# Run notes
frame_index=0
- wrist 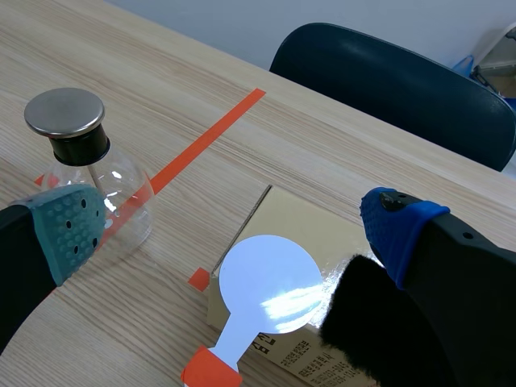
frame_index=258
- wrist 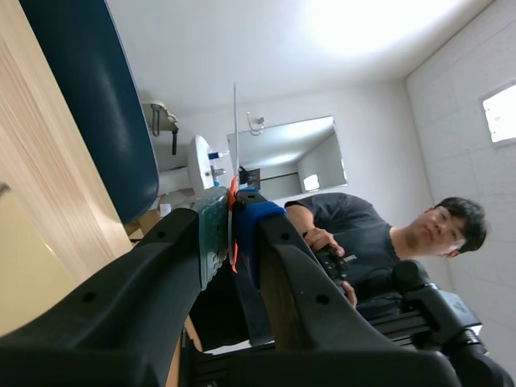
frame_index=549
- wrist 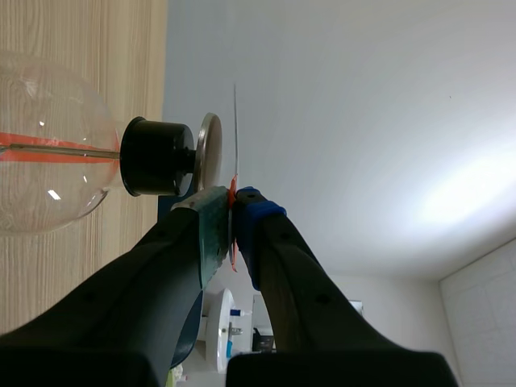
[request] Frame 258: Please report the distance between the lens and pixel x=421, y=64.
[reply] Pixel x=421, y=64 lies at roughly 245.3 centimetres from the camera.
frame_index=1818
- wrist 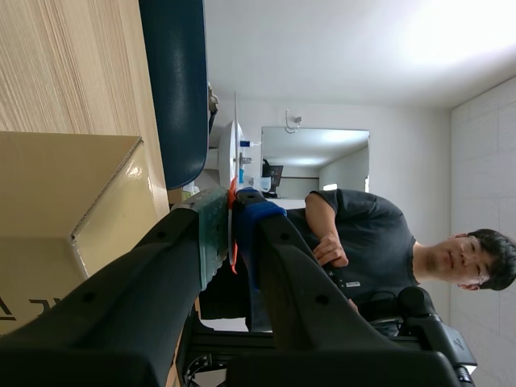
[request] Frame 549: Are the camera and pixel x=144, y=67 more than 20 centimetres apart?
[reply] Yes
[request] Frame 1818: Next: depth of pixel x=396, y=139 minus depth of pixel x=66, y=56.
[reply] The depth offset of pixel x=396, y=139 relative to pixel x=66, y=56 is 233.9 centimetres.
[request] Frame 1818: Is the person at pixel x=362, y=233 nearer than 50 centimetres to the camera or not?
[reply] No
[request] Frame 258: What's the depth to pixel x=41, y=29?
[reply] The image puts pixel x=41, y=29 at a depth of 42.2 centimetres.
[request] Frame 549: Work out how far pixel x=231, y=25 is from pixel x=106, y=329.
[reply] Pixel x=231, y=25 and pixel x=106, y=329 are 100.6 centimetres apart.
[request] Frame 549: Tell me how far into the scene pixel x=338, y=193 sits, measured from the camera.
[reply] From where the picture was taken, pixel x=338, y=193 is about 165.6 centimetres away.
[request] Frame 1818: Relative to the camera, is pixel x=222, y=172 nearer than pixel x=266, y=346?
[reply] No
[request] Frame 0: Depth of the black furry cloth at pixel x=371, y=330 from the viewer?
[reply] Measured from the camera, the black furry cloth at pixel x=371, y=330 is 19.2 centimetres away.
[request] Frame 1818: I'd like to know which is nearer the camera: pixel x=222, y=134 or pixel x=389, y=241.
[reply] Between pixel x=222, y=134 and pixel x=389, y=241, the one that comes first in depth is pixel x=389, y=241.
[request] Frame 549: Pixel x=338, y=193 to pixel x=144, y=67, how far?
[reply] In the real scene, pixel x=338, y=193 and pixel x=144, y=67 are separated by 134.9 centimetres, point to point.
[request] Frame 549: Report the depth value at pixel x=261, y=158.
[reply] The distance from the camera to pixel x=261, y=158 is 144.5 centimetres.
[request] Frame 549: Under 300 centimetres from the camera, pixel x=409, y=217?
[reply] Yes
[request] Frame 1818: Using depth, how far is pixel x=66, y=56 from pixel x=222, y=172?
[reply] The real-world distance between pixel x=66, y=56 and pixel x=222, y=172 is approximately 203.6 centimetres.
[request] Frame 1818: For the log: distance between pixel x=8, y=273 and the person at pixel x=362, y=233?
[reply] Between pixel x=8, y=273 and the person at pixel x=362, y=233, the distance is 105.3 centimetres.
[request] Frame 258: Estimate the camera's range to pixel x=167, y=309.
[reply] The image puts pixel x=167, y=309 at a depth of 8.0 centimetres.
